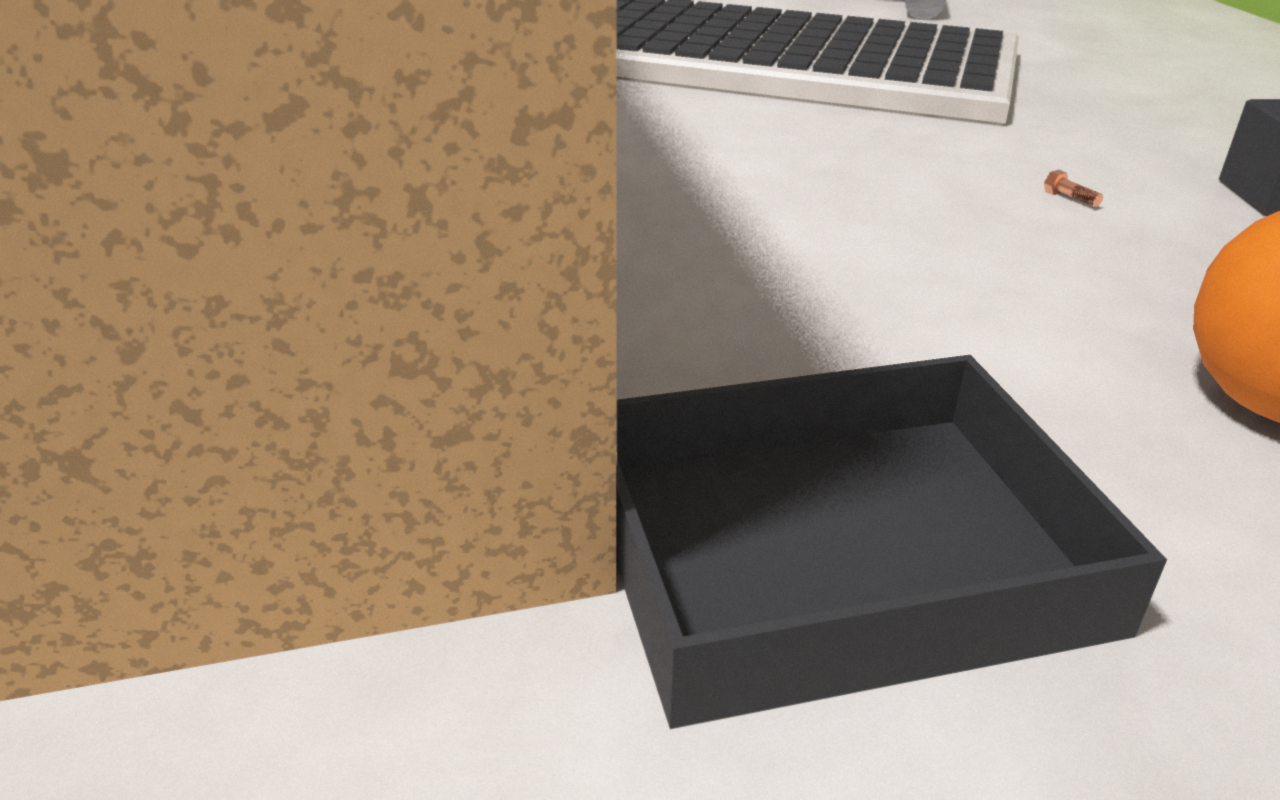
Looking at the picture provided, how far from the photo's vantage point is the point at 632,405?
0.268 m

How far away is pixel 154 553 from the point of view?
20.5 centimetres

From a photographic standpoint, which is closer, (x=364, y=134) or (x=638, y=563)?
(x=364, y=134)

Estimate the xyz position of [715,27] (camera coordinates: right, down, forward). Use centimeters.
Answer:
(4.4, -21.8, 60.0)

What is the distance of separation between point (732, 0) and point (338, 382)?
24.05 inches

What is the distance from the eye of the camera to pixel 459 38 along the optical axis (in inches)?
6.49

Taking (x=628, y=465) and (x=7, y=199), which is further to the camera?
(x=628, y=465)

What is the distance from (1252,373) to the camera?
0.939 feet

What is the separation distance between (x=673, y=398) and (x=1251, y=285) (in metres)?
0.163

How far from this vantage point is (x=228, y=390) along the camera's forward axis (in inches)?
7.45

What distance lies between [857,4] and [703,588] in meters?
0.592

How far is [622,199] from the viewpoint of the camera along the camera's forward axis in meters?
0.436

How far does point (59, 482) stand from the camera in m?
0.191

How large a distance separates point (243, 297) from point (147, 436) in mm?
35

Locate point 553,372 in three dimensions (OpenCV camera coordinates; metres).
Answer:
(-0.017, -0.006, 0.205)

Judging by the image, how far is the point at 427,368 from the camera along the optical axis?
19.7 cm

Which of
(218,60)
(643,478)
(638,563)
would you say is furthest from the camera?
(643,478)
